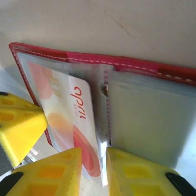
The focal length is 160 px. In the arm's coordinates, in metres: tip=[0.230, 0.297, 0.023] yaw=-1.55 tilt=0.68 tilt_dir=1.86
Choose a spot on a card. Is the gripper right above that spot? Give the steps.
Card: at (72, 110)
Where the gripper would land: (97, 152)
Error right in the image: about -0.018 m
Error up in the image: about 0.022 m
Image right, in the arm's axes = (cos(yaw), sin(yaw)) = (cos(-1.55), sin(-1.55)) = (0.021, -1.000)
Image up, in the arm's axes = (-sin(yaw), cos(yaw)) = (1.000, 0.021)
Move = error right * image right + error up * image up = -0.018 * (0.021, -1.000) + 0.022 * (1.000, 0.021) = (0.022, 0.018) m
New position = tip + move = (0.230, 0.297) + (0.022, 0.018) = (0.252, 0.315) m
Length of the move = sqrt(0.022^2 + 0.018^2) = 0.028 m
Lined up (within 0.02 m)? 0.028 >= 0.02, so no
